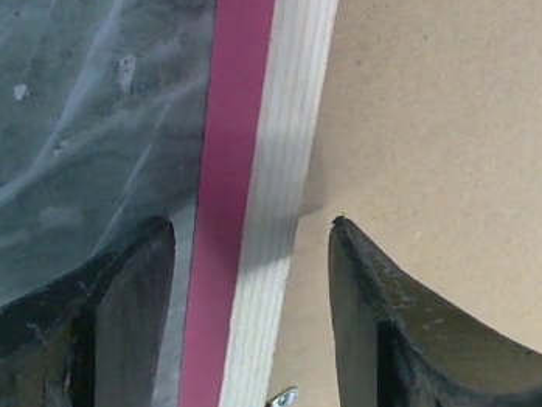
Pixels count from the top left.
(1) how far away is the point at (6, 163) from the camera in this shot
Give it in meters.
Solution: 0.123 metres
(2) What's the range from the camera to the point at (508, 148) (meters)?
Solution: 0.200 metres
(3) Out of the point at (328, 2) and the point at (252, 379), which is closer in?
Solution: the point at (328, 2)
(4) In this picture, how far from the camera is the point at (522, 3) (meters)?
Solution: 0.169 metres
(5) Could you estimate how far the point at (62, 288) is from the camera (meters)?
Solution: 0.100 metres
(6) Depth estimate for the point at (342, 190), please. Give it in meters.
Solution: 0.167 metres
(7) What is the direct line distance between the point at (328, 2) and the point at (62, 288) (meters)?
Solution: 0.069 metres
